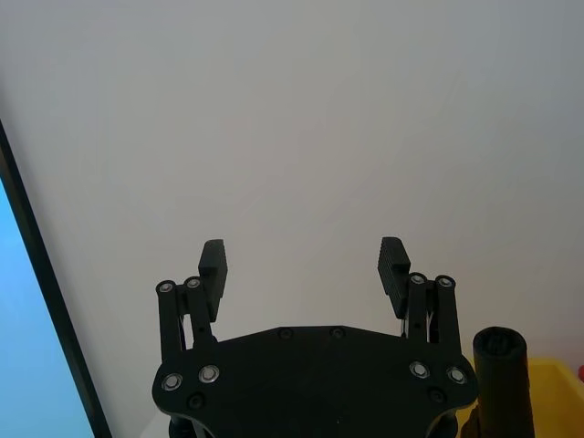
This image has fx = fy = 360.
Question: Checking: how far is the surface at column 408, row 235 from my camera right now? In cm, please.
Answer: 45.3cm.

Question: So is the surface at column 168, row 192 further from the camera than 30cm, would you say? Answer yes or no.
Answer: Yes.

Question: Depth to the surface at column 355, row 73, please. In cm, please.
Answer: 40.5cm.

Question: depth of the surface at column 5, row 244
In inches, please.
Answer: 18.2in.

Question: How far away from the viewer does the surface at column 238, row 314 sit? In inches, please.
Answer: 19.6in.

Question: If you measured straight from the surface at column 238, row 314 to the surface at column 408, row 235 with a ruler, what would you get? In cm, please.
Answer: 25.1cm.

